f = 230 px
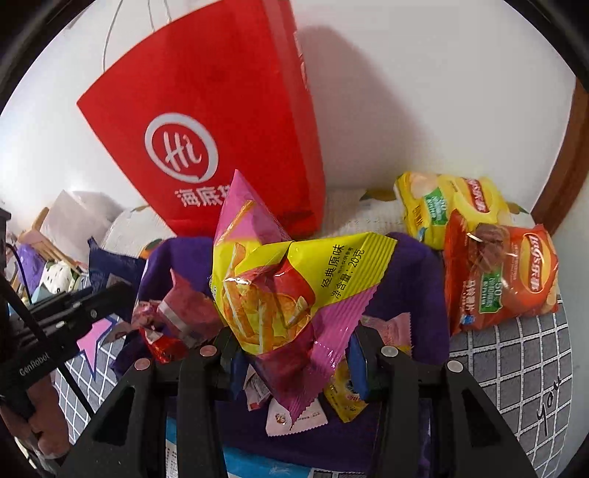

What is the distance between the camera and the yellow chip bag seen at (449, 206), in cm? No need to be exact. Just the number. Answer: 21
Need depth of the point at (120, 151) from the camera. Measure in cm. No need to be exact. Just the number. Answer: 18
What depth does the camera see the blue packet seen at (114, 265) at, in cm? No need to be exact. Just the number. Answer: 13
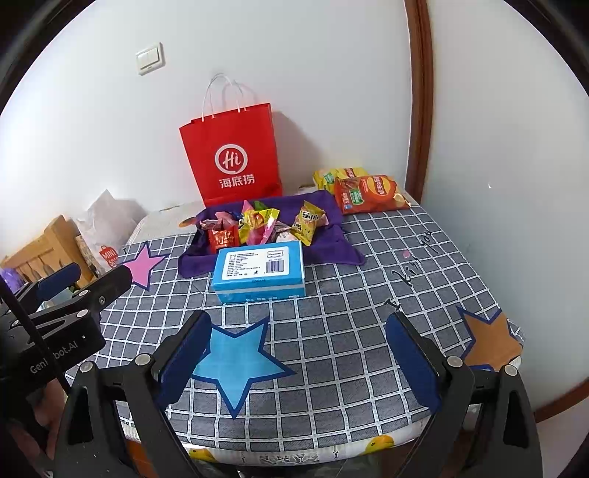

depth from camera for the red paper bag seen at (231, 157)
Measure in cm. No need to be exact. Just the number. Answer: 52
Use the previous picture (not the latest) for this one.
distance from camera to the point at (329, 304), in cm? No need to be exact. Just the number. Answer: 8
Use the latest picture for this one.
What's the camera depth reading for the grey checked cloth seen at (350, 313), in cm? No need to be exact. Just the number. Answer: 36
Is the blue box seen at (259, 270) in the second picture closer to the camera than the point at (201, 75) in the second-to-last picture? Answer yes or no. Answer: No.
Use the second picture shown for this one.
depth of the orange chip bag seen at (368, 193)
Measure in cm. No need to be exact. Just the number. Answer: 54
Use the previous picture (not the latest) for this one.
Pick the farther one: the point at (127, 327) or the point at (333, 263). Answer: point at (127, 327)
